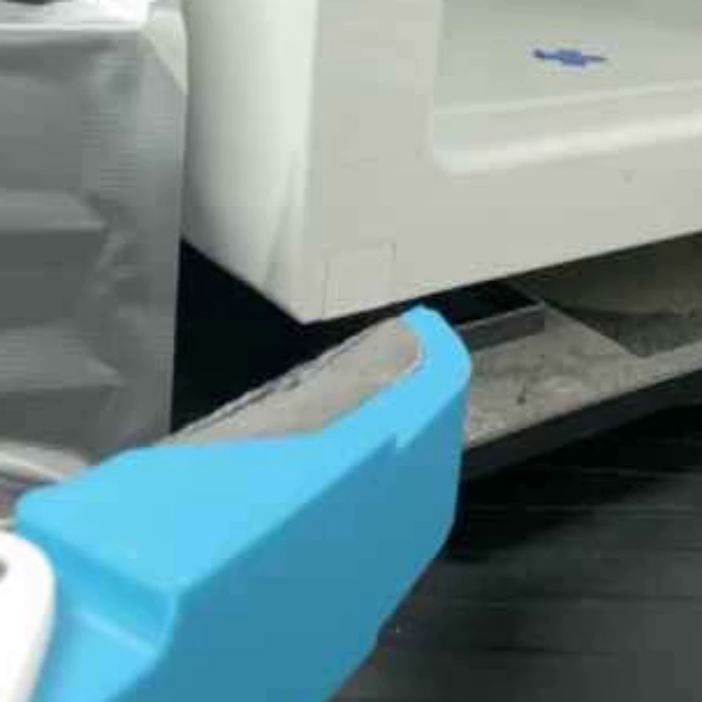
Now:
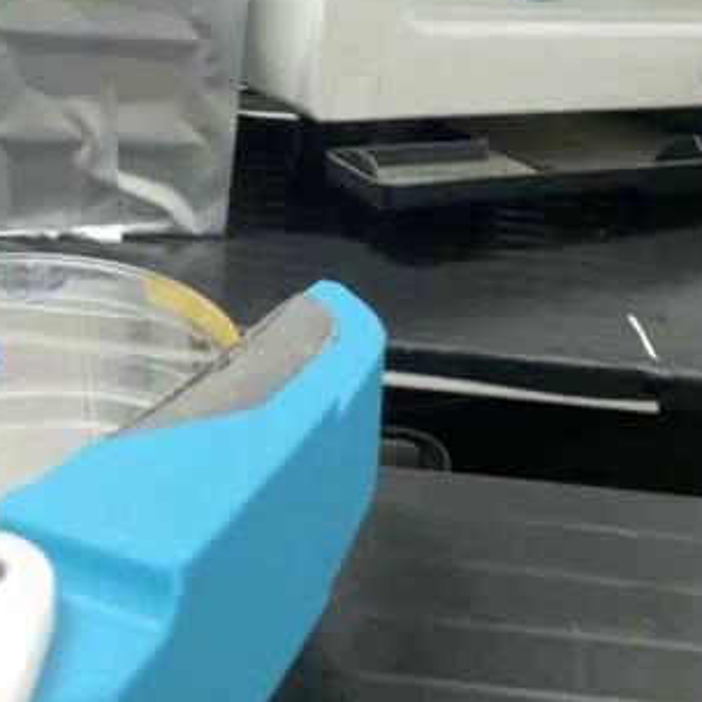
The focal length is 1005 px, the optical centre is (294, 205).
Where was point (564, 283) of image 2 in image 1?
out of view
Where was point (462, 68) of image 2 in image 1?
[512, 211]
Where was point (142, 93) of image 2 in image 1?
[14, 319]
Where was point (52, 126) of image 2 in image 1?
out of view
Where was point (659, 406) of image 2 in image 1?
out of view
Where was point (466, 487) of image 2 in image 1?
out of view
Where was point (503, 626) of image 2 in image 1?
out of view
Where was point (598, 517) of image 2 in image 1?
out of view
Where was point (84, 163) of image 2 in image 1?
out of view
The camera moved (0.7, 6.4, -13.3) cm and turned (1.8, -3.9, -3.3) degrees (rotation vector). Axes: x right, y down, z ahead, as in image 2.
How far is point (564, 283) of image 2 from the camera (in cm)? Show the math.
Match in image 1: out of view, so can't triangulate
Depth by eye ≈ 33.8 cm
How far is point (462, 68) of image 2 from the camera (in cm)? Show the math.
Match in image 1: (512, 211)
Lens distortion: small
With the camera's turn undone = (512, 211) rotated by (-1.8, 3.9, 3.3) degrees = (583, 258)
Parallax in y = 258 - 68 = 190 px
Pixels from centre = 258 - 205 = 53 px
Depth = (focal length × move down - pixels from centre × move ahead) / parallax = (1005 × 6.4 - 53 × (-13.3)) / 190 = (6432 - (-704.9)) / 190 = 7136.9 / 190 = 37.6 cm
